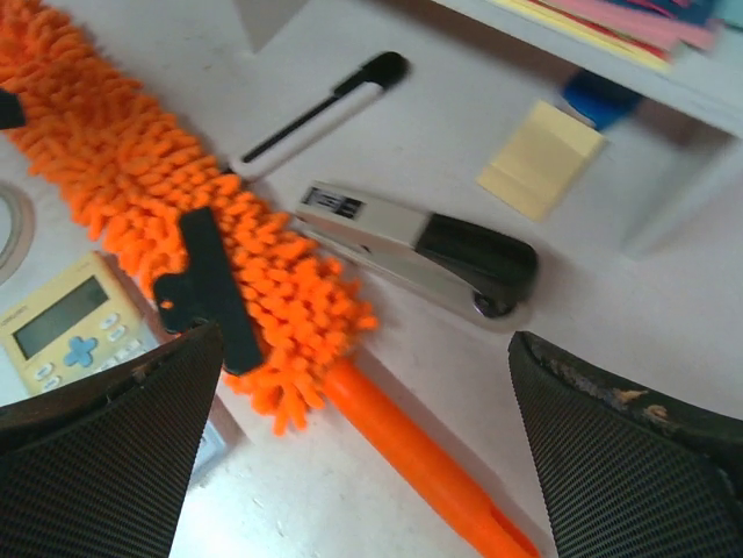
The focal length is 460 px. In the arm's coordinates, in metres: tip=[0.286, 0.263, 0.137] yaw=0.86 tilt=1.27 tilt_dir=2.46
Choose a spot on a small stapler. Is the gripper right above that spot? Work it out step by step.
Small stapler: pixel (473, 270)
Going straight down, the gripper lands at: (380, 391)
Gap right in the image: about 0.048 m
Gap up in the image: about 0.055 m
Image right, in the arm's axes = (cos(yaw), sin(yaw)) = (cos(0.86), sin(0.86)) = (0.652, 0.758)
Image up, in the arm's axes = (-sin(yaw), cos(yaw)) = (-0.758, 0.652)
Move = gap right * image right + gap up * image up = 0.048 * (0.652, 0.758) + 0.055 * (-0.758, 0.652) = (-0.010, 0.072) m
Target = tip + move = (0.286, 0.263) + (-0.010, 0.072) = (0.276, 0.335) m
Length of the move = sqrt((-0.010)^2 + 0.072^2) = 0.073 m
Lined up (within 0.02 m)? 0.073 >= 0.02, so no
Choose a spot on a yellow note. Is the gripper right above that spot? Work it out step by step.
Yellow note: pixel (553, 145)
Going straight down, the gripper lands at: (380, 391)
Gap right in the image: about 0.116 m
Gap up in the image: about 0.164 m
Image right, in the arm's axes = (cos(yaw), sin(yaw)) = (cos(0.86), sin(0.86)) = (0.652, 0.758)
Image up, in the arm's axes = (-sin(yaw), cos(yaw)) = (-0.758, 0.652)
Move = gap right * image right + gap up * image up = 0.116 * (0.652, 0.758) + 0.164 * (-0.758, 0.652) = (-0.049, 0.195) m
Target = tip + move = (0.286, 0.263) + (-0.049, 0.195) = (0.237, 0.458) m
Length of the move = sqrt((-0.049)^2 + 0.195^2) = 0.201 m
Lined up (within 0.02 m)? 0.201 >= 0.02, so no
